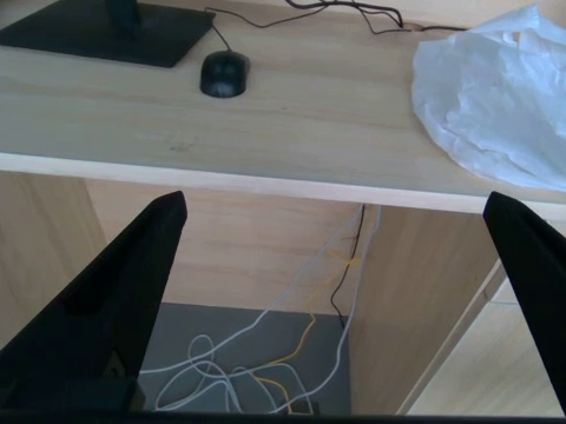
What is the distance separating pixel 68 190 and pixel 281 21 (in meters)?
0.621

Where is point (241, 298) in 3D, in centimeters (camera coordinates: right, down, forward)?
(-13.0, 28.3, 127.0)

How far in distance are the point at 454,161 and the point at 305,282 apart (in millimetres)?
855

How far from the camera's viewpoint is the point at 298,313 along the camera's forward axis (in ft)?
4.230

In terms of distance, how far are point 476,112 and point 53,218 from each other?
0.871 metres

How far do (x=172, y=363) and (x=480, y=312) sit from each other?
0.990m

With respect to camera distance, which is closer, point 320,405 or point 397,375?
point 397,375

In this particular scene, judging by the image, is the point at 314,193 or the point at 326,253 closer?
the point at 314,193

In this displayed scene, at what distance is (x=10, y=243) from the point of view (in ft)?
2.543

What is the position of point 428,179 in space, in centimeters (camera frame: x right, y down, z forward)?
(13.4, -2.9, 34.8)

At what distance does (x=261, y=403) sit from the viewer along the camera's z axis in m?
1.119

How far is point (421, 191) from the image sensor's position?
333 millimetres

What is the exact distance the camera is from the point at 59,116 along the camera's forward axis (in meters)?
0.395

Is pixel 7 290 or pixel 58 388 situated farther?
pixel 7 290

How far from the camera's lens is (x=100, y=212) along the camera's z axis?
104.4cm

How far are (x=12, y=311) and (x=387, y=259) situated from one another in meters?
0.782

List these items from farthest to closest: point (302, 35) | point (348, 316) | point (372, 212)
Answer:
point (348, 316), point (372, 212), point (302, 35)

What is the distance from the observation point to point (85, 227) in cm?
100.4

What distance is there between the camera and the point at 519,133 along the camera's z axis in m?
0.331

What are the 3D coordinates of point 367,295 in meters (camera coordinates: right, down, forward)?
(0.228, 0.223, 1.018)

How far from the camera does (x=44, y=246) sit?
870 millimetres

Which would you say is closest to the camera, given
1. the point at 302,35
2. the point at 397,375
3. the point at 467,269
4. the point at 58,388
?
the point at 58,388

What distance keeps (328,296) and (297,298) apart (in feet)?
0.326
